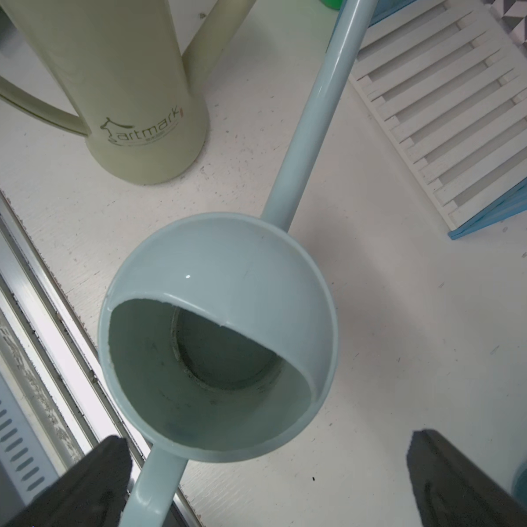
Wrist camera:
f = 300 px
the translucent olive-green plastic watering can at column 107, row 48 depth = 192 mm.
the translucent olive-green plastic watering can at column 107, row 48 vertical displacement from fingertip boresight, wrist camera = Up 123 mm.
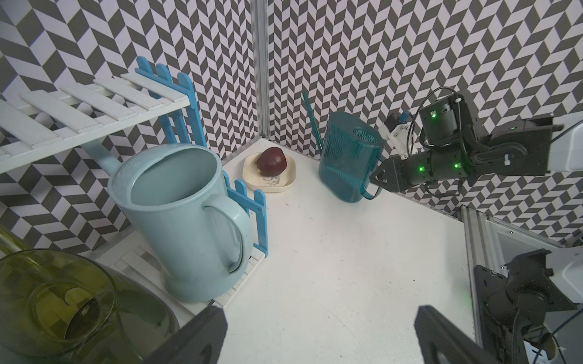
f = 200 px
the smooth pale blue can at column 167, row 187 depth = 246 mm.
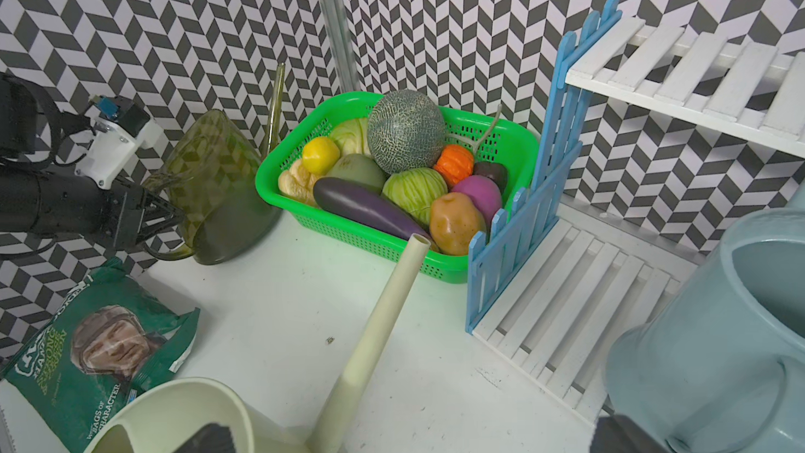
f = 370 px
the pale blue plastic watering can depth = 213 mm.
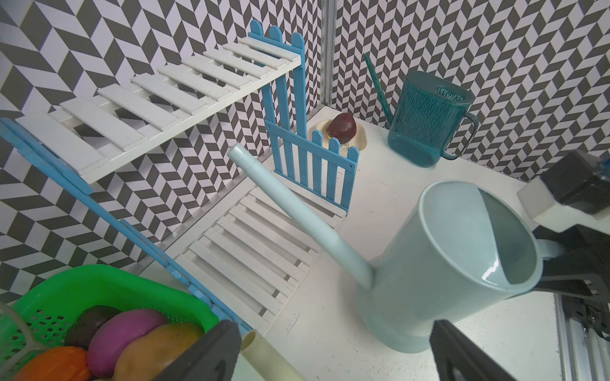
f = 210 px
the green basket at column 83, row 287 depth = 286 mm.
